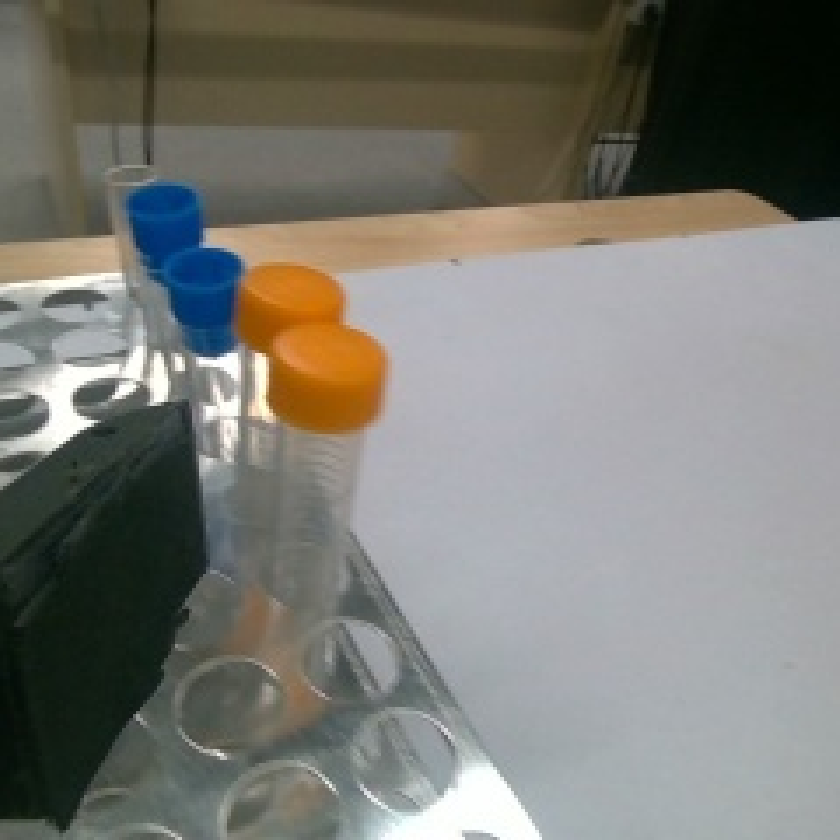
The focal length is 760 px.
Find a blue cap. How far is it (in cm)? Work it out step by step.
Pixel: (204, 271)
Edge pixels: (203, 250), (203, 355)
Apparent span = 355 − 250 = 105 px
Actual span ≈ 2.2 cm
Distance = focal length × actual span ÷ apparent span = 760 × 2.2 ÷ 105 = 15.9 cm
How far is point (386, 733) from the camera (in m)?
0.142
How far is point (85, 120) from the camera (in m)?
1.365
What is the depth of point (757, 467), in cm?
35.4
